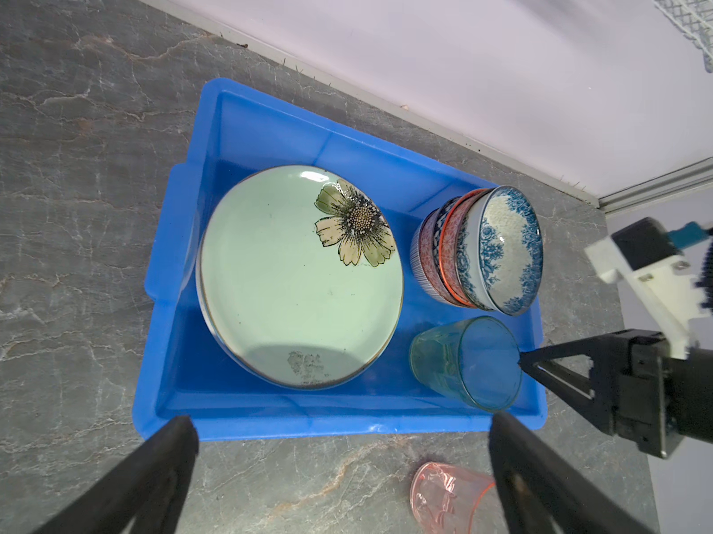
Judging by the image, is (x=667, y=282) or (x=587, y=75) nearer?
(x=667, y=282)

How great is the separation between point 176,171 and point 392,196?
23.8 cm

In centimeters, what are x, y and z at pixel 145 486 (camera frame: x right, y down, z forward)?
(-5.1, 4.9, 6.9)

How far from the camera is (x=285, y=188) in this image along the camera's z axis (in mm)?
295

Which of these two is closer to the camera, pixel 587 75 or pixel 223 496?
pixel 223 496

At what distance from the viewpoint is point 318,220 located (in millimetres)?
312

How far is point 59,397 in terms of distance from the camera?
0.219m

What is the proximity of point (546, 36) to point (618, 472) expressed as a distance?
0.626 meters

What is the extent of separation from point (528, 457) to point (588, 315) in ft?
2.053

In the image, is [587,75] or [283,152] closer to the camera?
[283,152]

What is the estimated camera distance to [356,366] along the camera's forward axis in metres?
0.286

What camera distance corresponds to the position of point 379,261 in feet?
1.092

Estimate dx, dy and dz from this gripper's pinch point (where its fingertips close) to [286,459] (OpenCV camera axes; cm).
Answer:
(-6.1, 12.3, 19.3)

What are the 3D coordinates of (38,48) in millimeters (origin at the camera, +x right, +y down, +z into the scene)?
(-294, -190, 255)

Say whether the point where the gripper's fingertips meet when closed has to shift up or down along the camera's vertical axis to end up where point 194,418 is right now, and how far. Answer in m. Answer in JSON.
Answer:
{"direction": "down", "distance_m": 0.038}

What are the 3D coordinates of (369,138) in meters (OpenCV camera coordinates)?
(0.011, -0.116, 0.288)

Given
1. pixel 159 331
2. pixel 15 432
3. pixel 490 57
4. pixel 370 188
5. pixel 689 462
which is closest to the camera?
pixel 159 331

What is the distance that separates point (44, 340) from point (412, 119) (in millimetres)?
516

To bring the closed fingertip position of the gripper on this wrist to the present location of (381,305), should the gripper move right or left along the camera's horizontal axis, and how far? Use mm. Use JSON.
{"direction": "right", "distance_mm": 33}

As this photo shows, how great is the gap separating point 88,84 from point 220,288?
9.19 inches

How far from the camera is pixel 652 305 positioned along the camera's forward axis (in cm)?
22.9

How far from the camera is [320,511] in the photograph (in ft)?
0.961

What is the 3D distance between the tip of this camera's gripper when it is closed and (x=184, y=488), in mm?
47

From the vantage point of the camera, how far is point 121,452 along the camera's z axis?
23.1cm

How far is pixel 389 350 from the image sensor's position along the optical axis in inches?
14.10

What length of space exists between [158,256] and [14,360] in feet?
0.498

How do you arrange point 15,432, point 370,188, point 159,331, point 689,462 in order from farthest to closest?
point 689,462, point 370,188, point 15,432, point 159,331
